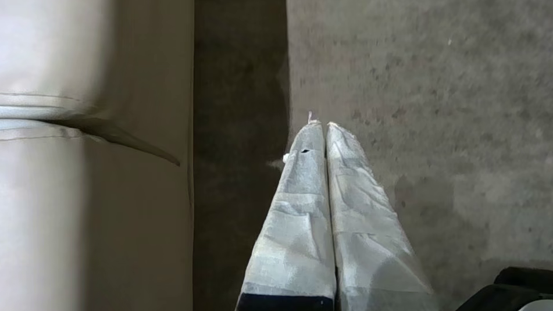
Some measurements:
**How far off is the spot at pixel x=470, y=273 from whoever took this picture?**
585 mm

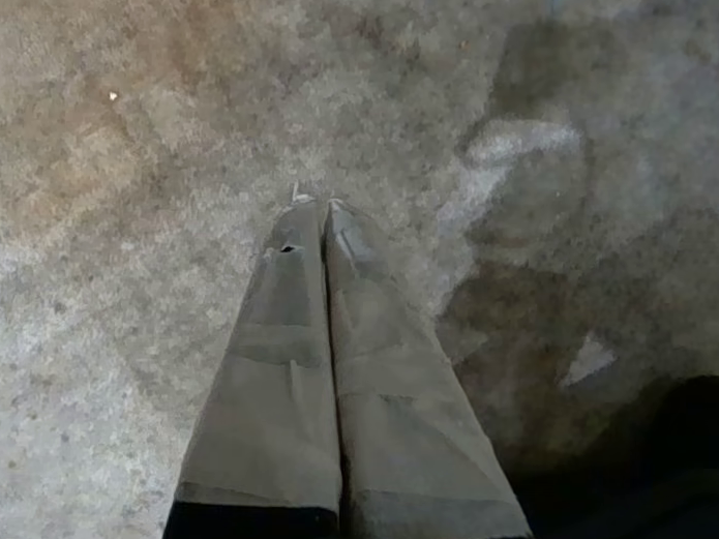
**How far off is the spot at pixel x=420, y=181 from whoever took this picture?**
478 mm

